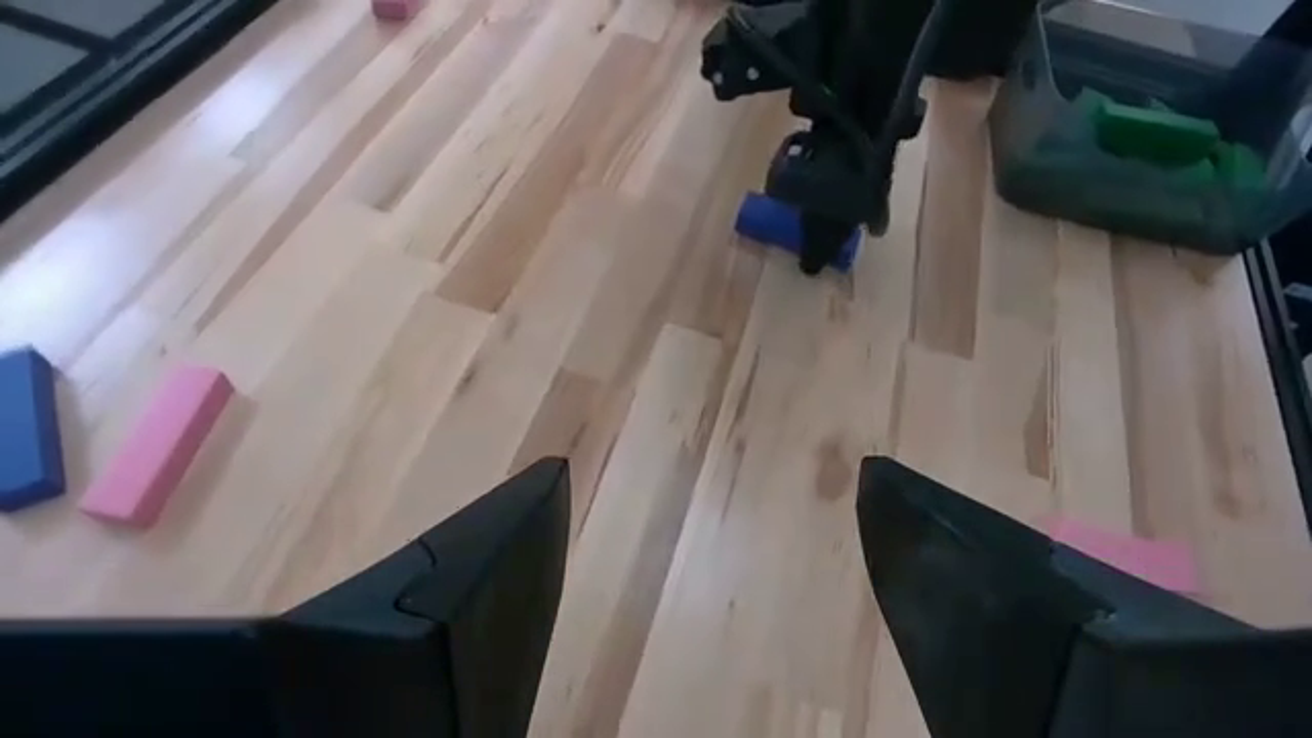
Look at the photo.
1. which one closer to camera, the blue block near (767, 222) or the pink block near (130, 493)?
pink block
